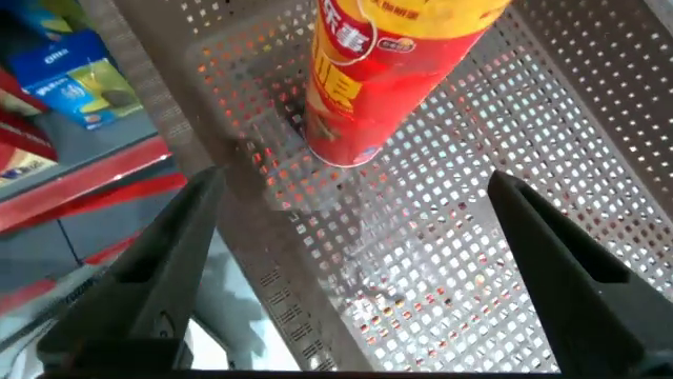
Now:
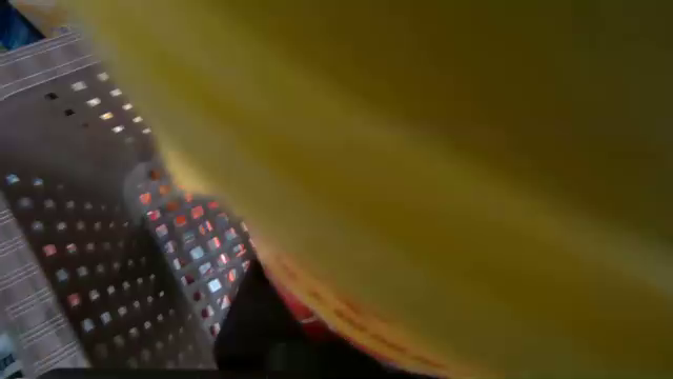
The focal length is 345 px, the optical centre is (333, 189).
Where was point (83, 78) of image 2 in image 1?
out of view
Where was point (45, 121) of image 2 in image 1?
out of view
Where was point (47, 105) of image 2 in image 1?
out of view
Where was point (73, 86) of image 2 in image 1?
out of view
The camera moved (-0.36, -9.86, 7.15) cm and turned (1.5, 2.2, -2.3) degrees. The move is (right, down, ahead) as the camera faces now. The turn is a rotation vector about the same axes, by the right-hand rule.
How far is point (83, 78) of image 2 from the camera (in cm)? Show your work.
Same point in image 1: out of view, so can't triangulate
Depth ≈ 14.2 cm
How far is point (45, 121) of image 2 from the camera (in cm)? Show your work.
Same point in image 1: out of view, so can't triangulate
Depth ≈ 14.2 cm
